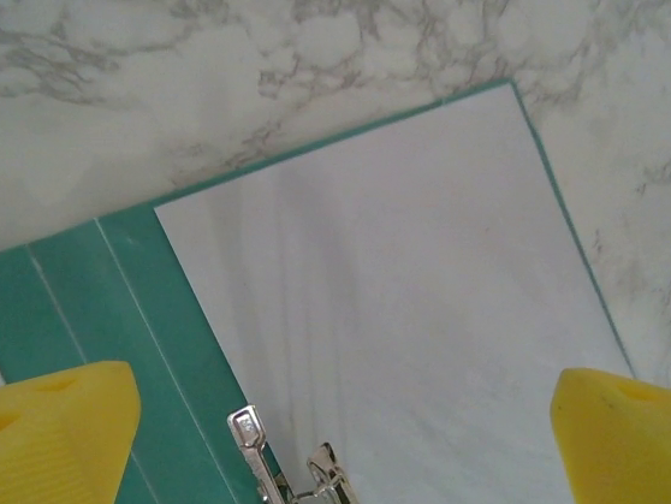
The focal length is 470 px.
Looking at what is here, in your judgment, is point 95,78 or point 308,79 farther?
point 308,79

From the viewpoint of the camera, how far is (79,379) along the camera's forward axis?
3.27 inches

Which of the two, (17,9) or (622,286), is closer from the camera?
(17,9)

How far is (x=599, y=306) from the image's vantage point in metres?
0.275

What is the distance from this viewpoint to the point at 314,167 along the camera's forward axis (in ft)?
0.628

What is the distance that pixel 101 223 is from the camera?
0.149 metres

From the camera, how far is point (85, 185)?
0.149 meters

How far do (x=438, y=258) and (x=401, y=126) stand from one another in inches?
2.51

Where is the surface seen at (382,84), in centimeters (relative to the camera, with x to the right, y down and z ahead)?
(2.2, -7.8, 21.8)

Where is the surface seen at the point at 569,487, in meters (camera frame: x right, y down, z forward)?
(0.119, 0.120, 0.238)

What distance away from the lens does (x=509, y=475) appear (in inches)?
8.61

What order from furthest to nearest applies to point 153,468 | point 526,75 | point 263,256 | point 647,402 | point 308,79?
1. point 526,75
2. point 308,79
3. point 263,256
4. point 153,468
5. point 647,402

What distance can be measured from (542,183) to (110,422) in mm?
253

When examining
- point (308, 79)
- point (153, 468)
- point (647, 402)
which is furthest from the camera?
point (308, 79)

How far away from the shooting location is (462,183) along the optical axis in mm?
234

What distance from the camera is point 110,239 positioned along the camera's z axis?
149mm

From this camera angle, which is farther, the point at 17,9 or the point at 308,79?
the point at 308,79

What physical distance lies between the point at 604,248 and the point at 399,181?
16.0 centimetres

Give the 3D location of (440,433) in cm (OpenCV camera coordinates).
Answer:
(4.5, 7.8, 20.3)

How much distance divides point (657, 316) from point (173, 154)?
1.038ft

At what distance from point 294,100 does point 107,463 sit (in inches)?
5.87

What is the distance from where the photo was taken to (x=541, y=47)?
29.0 centimetres

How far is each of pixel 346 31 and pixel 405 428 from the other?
0.578ft
